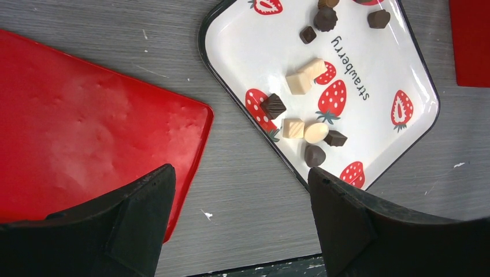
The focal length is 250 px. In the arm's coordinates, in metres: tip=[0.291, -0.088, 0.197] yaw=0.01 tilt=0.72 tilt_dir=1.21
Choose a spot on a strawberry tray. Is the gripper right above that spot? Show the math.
Strawberry tray: at (242, 57)
Going straight down, the gripper lands at: (199, 125)
Offset right in the image ≈ 0.056 m
Offset up in the image ≈ 0.084 m
Image right, in the arm's axes = (cos(yaw), sin(yaw)) = (cos(0.01), sin(0.01)) = (1.000, 0.010)
Image up, in the arm's axes = (-sin(yaw), cos(yaw)) = (-0.010, 1.000)
Move = offset right · image right + offset up · image up = 0.056 · (1.000, 0.010) + 0.084 · (-0.010, 1.000) = (0.055, 0.085) m
New position = tip + move = (0.291, -0.088) + (0.055, 0.085) = (0.346, -0.003) m
Distance to move = √(0.055² + 0.085²) = 0.101 m
Lined up (within 0.02 m)? 0.101 ≥ 0.02, so no
